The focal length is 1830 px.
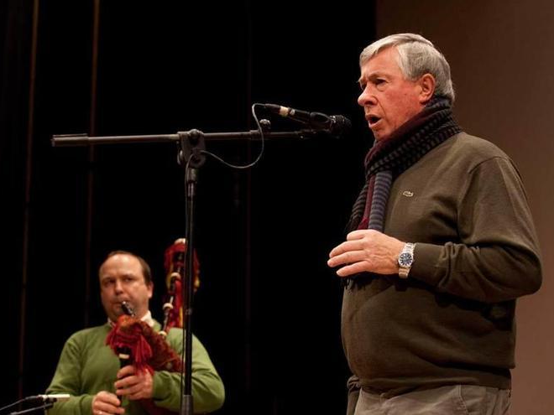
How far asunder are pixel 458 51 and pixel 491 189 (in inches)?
173

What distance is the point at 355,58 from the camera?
31.1 feet

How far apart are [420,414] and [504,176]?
0.58 metres

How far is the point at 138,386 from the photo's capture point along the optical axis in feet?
22.6

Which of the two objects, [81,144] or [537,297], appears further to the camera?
[537,297]

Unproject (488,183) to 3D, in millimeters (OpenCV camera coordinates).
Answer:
(470, -54, 4080)

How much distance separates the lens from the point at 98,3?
357 inches

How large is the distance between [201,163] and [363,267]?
1032 millimetres

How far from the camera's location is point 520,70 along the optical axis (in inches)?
302

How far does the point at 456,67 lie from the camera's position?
8378mm

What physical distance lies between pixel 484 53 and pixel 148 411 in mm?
2232

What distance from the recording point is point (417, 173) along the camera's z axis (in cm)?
429

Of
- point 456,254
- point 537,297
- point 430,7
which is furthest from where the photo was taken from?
point 430,7

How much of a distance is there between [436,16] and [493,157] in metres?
4.63

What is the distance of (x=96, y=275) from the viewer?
348 inches

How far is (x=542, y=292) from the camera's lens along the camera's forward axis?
24.0 feet

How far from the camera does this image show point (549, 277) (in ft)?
23.8

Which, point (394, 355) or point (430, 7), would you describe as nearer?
point (394, 355)

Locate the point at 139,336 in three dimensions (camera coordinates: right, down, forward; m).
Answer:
(-0.51, 0.48, 6.87)

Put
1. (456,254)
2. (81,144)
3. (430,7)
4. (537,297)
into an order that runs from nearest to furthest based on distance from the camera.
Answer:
(456,254) → (81,144) → (537,297) → (430,7)

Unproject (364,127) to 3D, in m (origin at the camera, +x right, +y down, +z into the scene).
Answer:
(0.45, -0.41, 9.38)

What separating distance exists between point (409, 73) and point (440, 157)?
1.02 feet

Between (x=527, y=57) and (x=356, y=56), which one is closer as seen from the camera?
(x=527, y=57)
